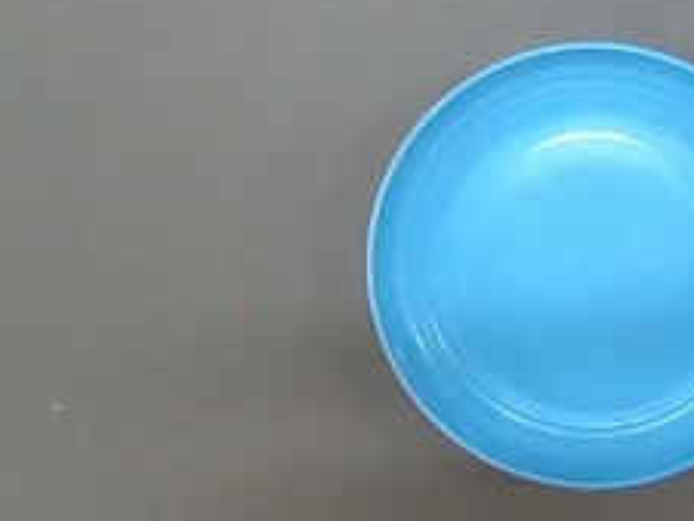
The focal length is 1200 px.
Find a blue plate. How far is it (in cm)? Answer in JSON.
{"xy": [593, 257], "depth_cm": 54.1}
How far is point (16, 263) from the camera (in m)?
0.561
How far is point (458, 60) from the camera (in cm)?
53.9
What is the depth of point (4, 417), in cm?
57.1
